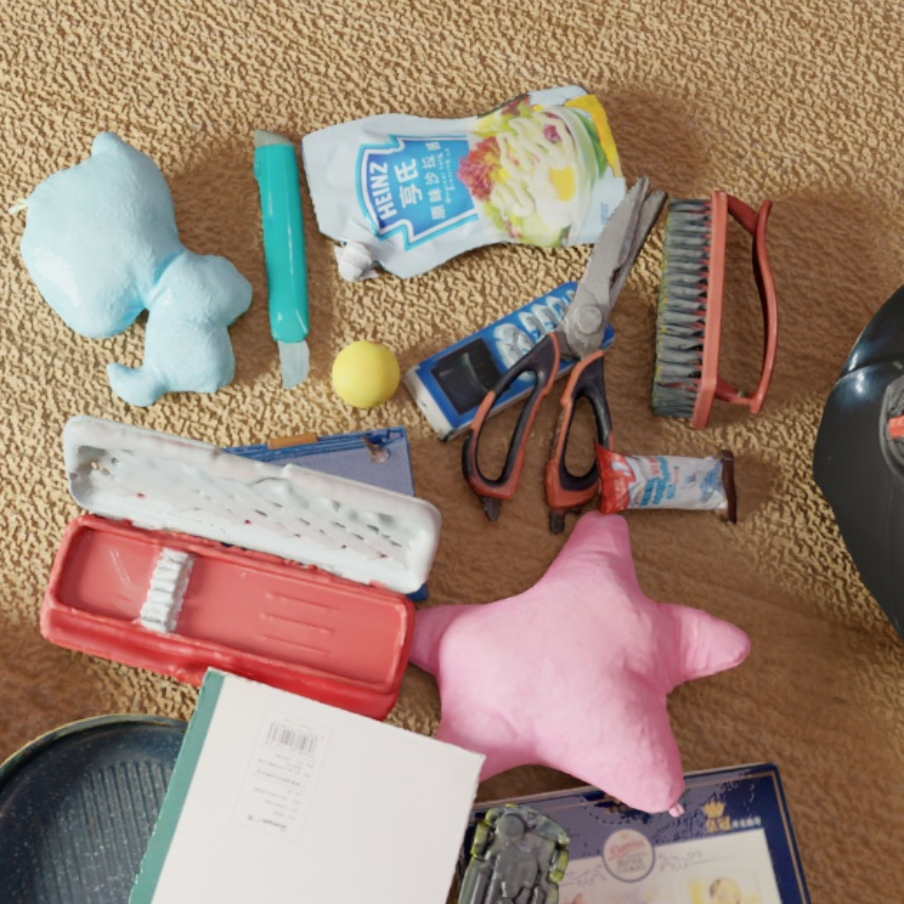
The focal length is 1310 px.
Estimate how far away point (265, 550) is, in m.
0.67
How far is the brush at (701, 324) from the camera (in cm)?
78.6
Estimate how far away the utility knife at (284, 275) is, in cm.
81.6
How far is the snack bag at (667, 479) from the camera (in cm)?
76.4
